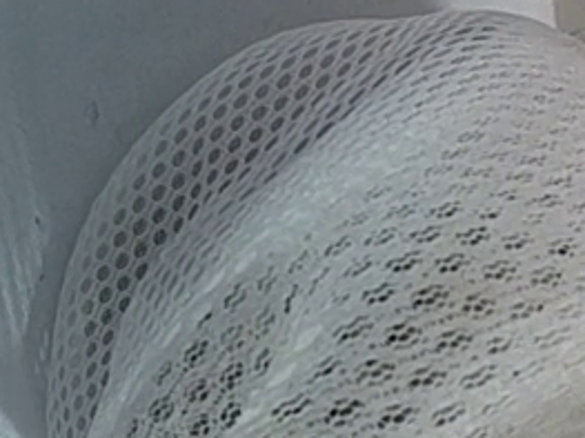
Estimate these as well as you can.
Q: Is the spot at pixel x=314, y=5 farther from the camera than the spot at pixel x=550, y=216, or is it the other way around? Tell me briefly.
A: The spot at pixel x=314, y=5 is more distant.
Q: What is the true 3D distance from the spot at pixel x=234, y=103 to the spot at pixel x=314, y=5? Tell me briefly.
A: The distance is about 0.045 m.
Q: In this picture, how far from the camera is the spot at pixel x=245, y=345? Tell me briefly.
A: I'd say 0.081 m.
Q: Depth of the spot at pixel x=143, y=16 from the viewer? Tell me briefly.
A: The depth is 0.172 m.
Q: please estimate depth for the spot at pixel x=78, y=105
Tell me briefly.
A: It's roughly 0.169 m from the lens.
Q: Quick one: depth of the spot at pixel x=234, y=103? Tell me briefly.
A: That's 0.168 m.
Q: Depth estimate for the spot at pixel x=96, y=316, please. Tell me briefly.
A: 0.171 m, roughly.
